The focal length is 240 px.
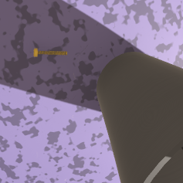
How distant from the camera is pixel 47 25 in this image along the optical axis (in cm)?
15.3

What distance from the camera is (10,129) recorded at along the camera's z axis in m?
0.180

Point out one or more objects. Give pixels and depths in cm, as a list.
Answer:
- bolt (49, 53): 15.8 cm
- cup (161, 125): 8.8 cm

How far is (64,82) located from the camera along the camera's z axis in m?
0.174

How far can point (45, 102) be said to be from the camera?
0.581 ft

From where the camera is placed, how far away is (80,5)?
154mm
